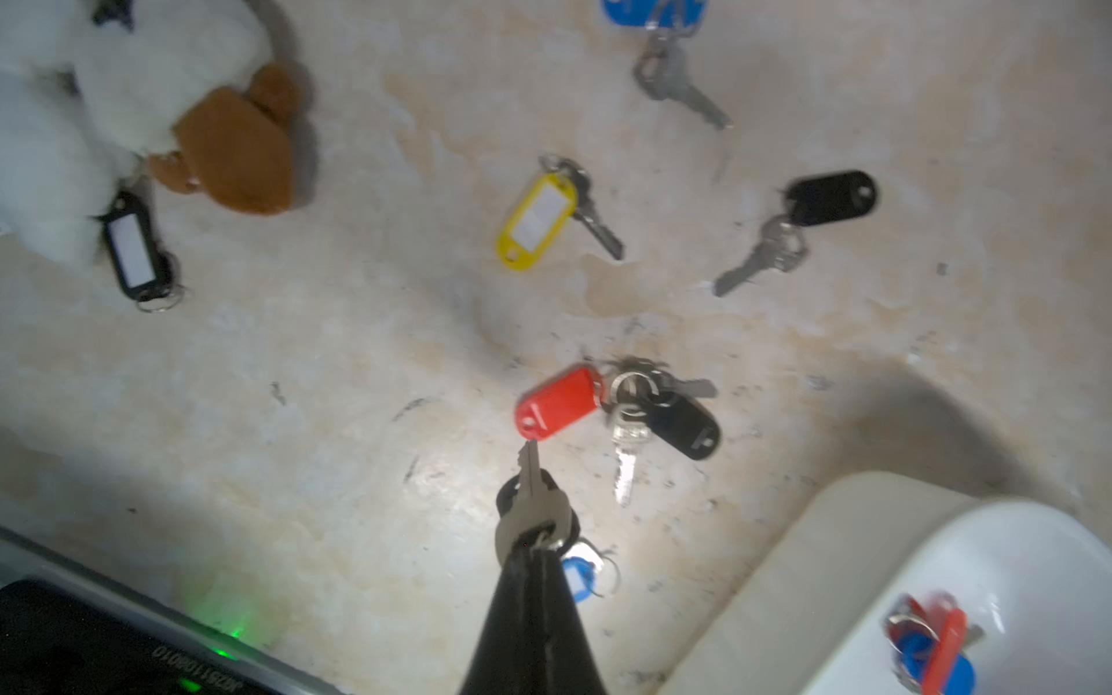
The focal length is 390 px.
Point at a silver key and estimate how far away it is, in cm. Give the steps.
Location: (558, 165)
Edges: (557, 157), (619, 260)
Apparent span = √((619 − 557)² + (260 − 157)²) = 120 px
Real span ≈ 5.6 cm
Distance = focal length × real span ÷ apparent span = 390 × 5.6 ÷ 120 = 18.2 cm
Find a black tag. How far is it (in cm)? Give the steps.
Location: (840, 196)
Edges: (785, 206), (878, 190)
Apparent span = √((878 − 785)² + (206 − 190)²) = 94 px
Real span ≈ 4.9 cm
Distance = focal length × real span ÷ apparent span = 390 × 4.9 ÷ 94 = 20.3 cm
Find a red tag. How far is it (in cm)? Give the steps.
Location: (565, 399)
Edges: (517, 428), (601, 379)
Apparent span = √((601 − 517)² + (428 − 379)²) = 97 px
Real span ≈ 4.8 cm
Distance = focal length × real span ÷ apparent span = 390 × 4.8 ÷ 97 = 19.3 cm
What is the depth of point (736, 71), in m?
0.190
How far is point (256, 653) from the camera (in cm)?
19.8
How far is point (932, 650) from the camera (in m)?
0.205
